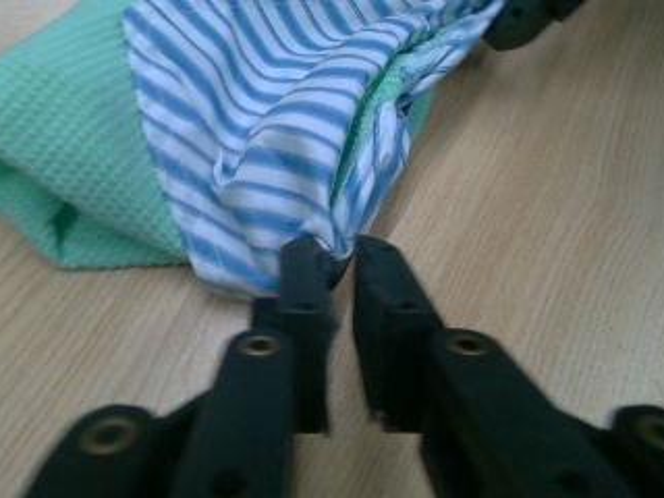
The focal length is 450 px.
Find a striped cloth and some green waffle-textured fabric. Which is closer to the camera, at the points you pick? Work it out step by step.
Striped cloth: at (260, 61), depth ≈ 14.9 cm
Green waffle-textured fabric: at (42, 125), depth ≈ 10.0 cm
Depths: 10.0 < 14.9
Answer: green waffle-textured fabric
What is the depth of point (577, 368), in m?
0.123
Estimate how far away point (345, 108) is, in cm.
11.1
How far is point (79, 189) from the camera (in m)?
0.103
